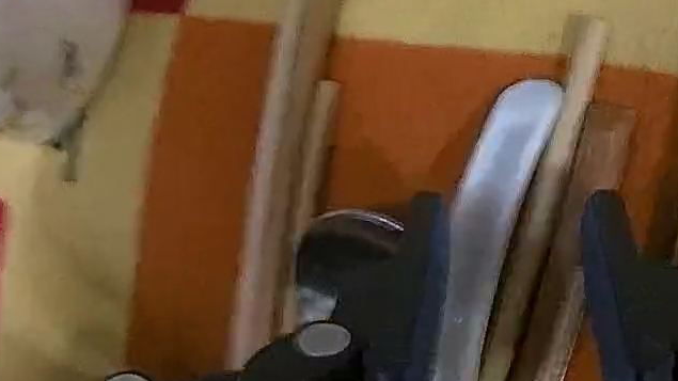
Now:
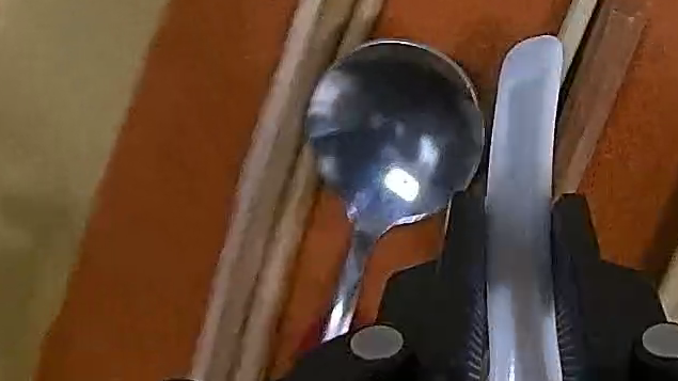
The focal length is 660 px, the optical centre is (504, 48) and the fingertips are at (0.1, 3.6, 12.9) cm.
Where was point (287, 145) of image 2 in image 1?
[270, 310]
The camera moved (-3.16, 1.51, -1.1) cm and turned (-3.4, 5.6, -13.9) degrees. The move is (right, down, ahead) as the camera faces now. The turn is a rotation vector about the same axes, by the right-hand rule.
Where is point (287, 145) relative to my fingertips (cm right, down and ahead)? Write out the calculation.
In image 1: (270, 310)
Lens distortion: too large to triangulate
Depth by eye ~ 15.4 cm
Right of the camera ~ -5.3 cm
Down from the camera ~ 2.4 cm
From the fingertips = (right, down, depth) - fingertips = (-5.3, 2.4, 15.4) - (0.1, 3.6, 12.9) = (-5.4, -1.2, 2.5) cm
If I closed now, would that point be between the fingertips? no
